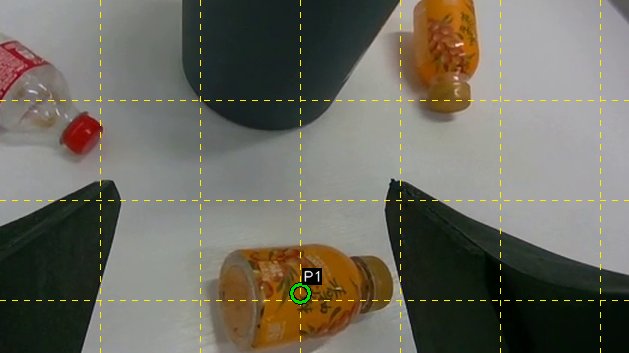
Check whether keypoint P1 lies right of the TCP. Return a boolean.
True
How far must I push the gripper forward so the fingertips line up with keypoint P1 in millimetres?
28
